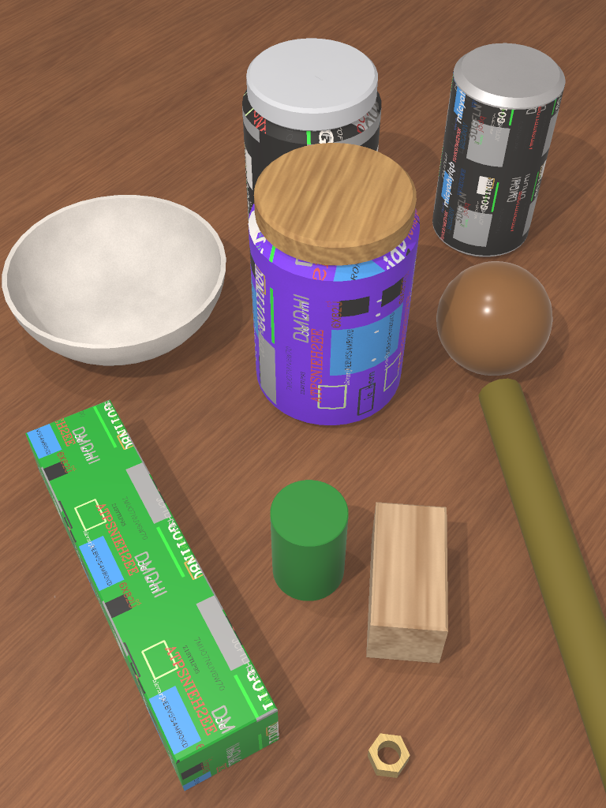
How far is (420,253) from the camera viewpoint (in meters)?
0.638

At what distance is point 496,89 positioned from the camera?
546 mm

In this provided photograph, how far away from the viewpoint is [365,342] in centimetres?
48.9

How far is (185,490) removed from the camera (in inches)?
20.38

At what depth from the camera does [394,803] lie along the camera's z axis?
1.362 ft

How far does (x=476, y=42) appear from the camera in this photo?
804mm

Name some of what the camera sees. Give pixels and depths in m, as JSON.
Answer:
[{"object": "nut", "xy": [391, 743], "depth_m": 0.426}, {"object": "jar", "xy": [331, 280], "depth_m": 0.450}]

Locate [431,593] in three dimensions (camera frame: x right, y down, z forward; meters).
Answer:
(0.059, 0.088, 0.438)

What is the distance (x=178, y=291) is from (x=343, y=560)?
22.6cm

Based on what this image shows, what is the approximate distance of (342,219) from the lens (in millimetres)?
448

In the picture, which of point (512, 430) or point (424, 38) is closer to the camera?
point (512, 430)

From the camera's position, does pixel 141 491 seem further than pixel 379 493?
No

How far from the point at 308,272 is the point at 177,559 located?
0.493 ft

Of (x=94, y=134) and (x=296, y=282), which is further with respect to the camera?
(x=94, y=134)

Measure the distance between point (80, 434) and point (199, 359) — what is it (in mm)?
108

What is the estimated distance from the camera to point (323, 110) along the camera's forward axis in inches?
20.69

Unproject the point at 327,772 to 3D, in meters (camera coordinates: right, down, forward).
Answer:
(0.011, 0.165, 0.424)

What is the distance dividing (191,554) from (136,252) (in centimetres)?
24.6
